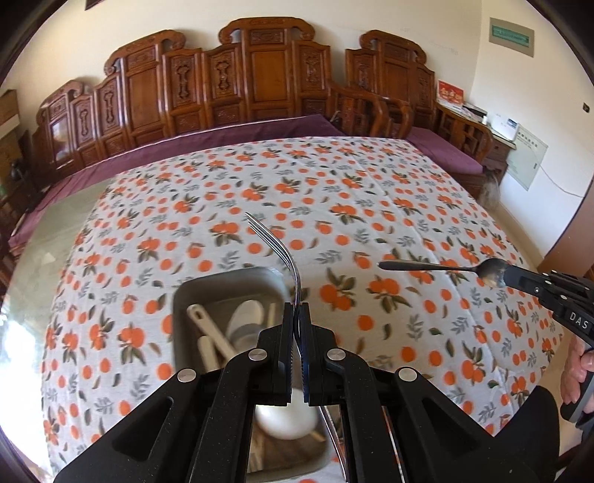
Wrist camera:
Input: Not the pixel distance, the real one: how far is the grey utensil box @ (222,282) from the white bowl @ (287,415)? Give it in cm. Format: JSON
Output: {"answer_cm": 16}
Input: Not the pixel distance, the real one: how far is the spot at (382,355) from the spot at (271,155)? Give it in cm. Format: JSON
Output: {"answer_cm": 50}
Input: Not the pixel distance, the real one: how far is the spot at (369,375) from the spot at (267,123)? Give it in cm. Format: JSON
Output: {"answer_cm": 120}
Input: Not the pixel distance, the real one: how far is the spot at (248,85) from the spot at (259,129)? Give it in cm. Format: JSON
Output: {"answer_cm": 30}
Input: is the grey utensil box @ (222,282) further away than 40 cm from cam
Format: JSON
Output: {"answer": false}
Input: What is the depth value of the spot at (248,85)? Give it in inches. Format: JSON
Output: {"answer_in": 38}
